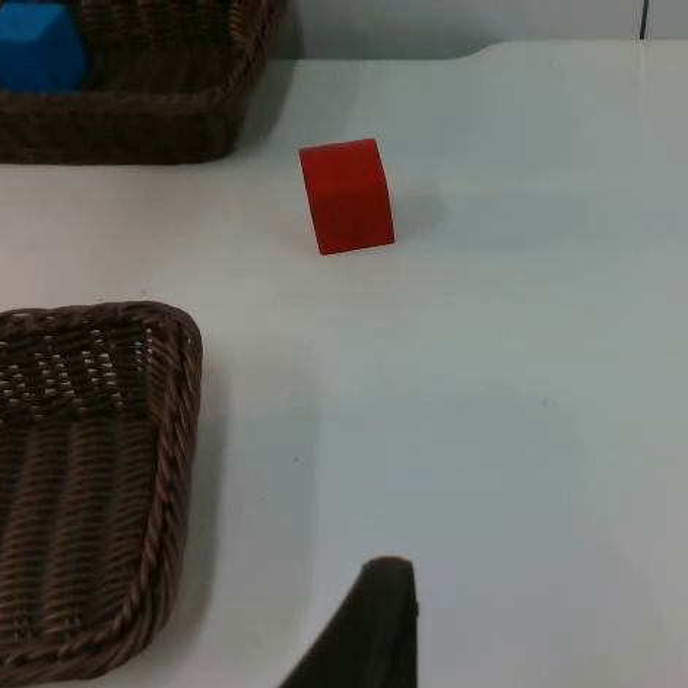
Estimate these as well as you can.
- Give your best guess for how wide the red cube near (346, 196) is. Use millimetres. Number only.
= 48
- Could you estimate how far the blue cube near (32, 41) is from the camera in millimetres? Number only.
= 617
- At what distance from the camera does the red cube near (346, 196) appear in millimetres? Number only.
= 533
